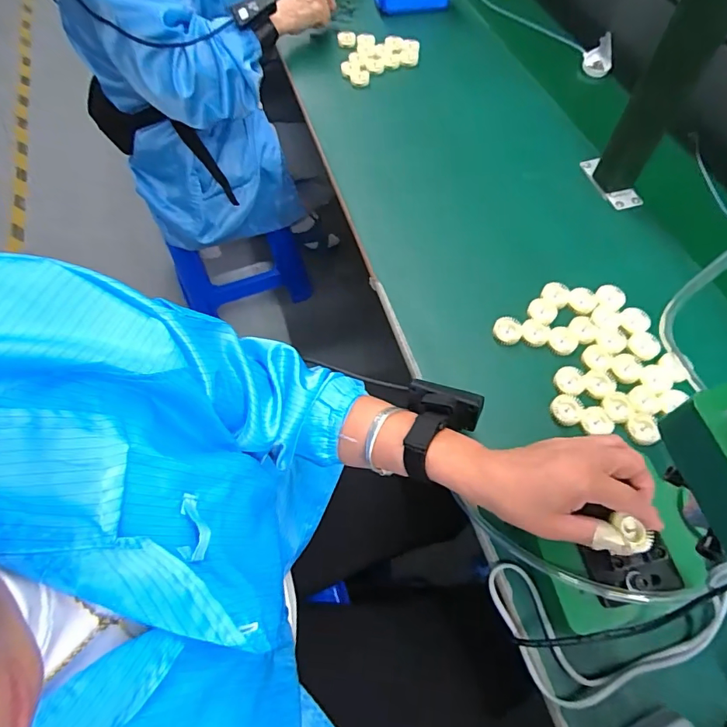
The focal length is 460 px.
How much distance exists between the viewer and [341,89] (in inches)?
30.83

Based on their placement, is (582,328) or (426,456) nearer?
(426,456)

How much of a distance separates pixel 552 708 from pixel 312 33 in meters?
0.997

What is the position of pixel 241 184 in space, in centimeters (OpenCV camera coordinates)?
(-26.5, -39.0, 100.9)

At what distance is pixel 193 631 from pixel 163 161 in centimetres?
98.2

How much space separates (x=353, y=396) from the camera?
445 millimetres

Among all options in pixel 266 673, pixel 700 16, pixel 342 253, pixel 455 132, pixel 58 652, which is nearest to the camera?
pixel 58 652

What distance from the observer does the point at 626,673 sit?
0.376 m

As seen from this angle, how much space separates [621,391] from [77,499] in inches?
19.45

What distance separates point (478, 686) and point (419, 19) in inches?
42.07

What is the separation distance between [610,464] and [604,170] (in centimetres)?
46.2

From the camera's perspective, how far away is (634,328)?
1.728 feet

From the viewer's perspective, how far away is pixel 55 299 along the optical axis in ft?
0.811

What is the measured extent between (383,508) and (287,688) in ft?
1.018

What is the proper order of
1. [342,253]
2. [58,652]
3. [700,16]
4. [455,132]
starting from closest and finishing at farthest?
1. [58,652]
2. [700,16]
3. [455,132]
4. [342,253]

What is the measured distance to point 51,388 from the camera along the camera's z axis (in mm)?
239

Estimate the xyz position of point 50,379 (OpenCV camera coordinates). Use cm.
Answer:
(-16.0, 0.8, 23.6)

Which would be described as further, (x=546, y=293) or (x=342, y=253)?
(x=342, y=253)

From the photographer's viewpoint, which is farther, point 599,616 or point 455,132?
point 455,132

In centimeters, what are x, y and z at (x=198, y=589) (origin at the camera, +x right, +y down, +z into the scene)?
(-8.7, 12.0, 24.5)

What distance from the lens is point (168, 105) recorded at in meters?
0.777

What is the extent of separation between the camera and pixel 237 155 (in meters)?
0.976

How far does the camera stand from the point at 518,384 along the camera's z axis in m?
0.522
